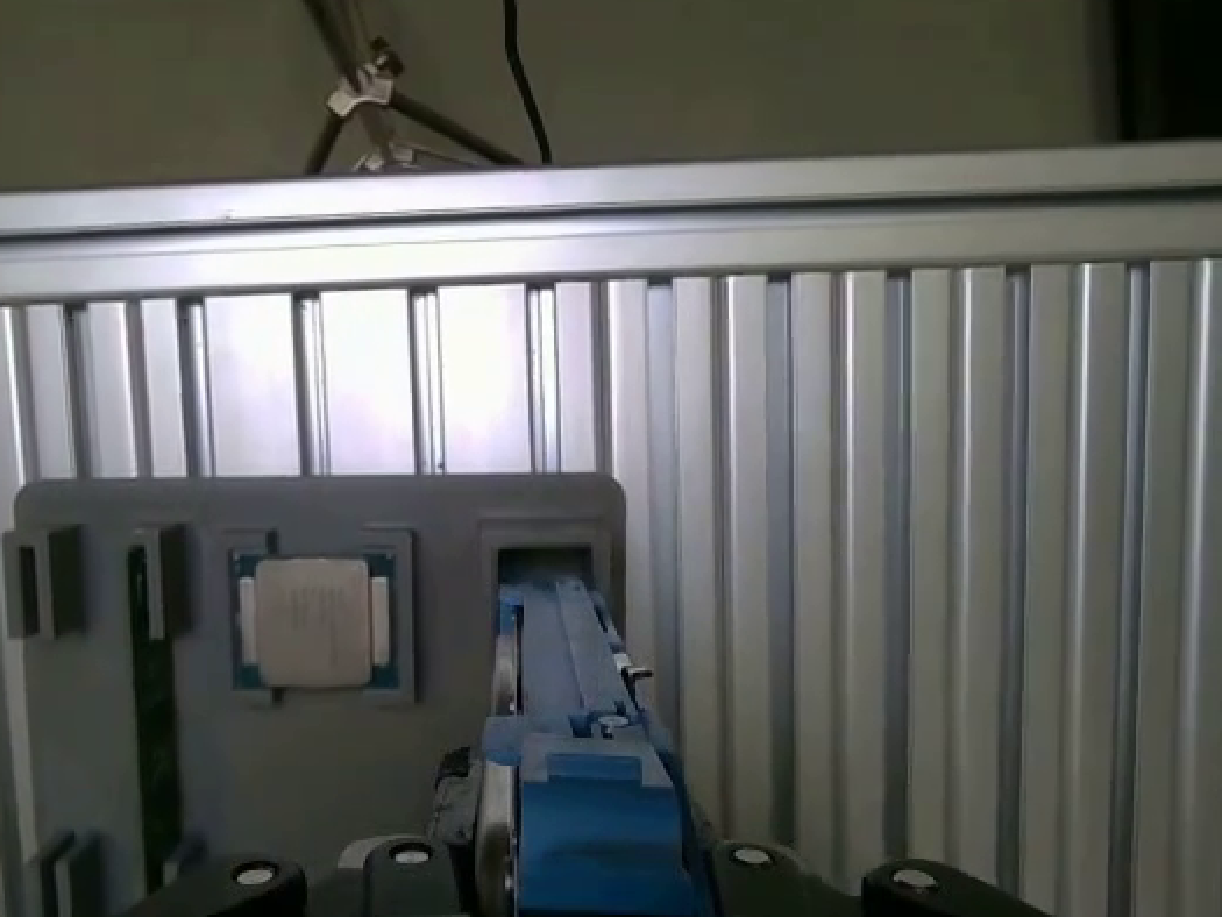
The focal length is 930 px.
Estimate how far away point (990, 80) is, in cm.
107.8
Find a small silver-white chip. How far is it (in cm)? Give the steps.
Position in the image: (313, 603)
Opposite edges: (313, 559), (313, 687)
Span in pixels = 687 − 559 = 128 px
Real span ≈ 4.2 cm
Depth = focal length × real span / span in pixels = 930 × 4.2 / 128 = 30.5 cm
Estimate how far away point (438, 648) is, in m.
0.307
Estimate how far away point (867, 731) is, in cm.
31.7
